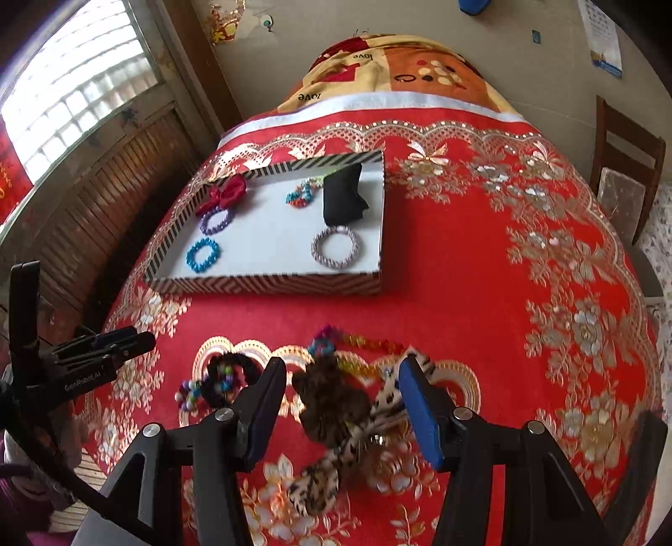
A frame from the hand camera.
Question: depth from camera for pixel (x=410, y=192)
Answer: About 31.6 cm.

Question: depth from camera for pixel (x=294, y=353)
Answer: About 23.0 cm.

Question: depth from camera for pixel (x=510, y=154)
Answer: About 32.3 cm.

